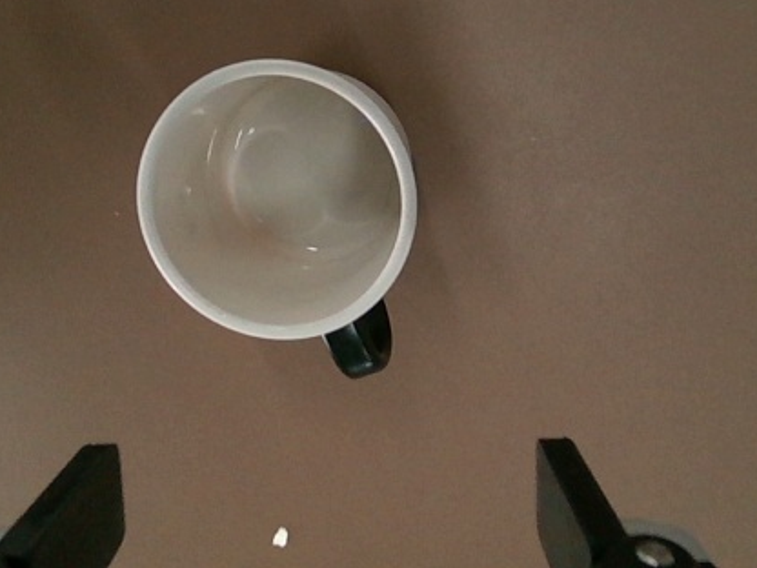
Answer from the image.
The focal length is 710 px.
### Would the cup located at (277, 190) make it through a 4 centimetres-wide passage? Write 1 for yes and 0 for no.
0

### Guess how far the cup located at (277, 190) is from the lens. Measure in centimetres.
I'd estimate 32.0 centimetres.

